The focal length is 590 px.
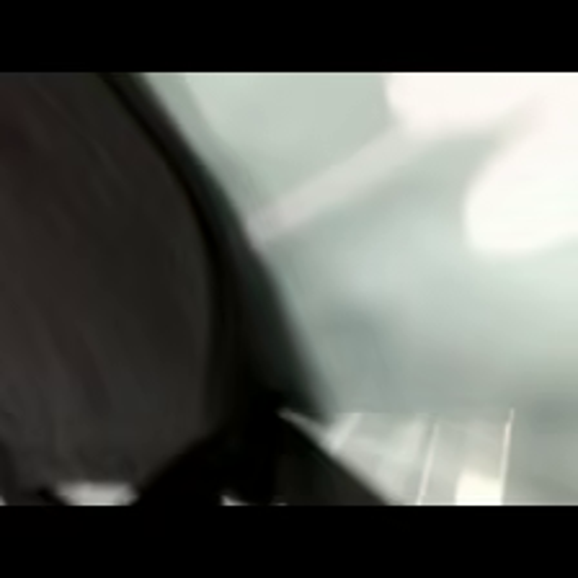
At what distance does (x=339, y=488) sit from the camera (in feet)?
0.451

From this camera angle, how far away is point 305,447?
0.166 meters

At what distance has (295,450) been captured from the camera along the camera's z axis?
0.163m
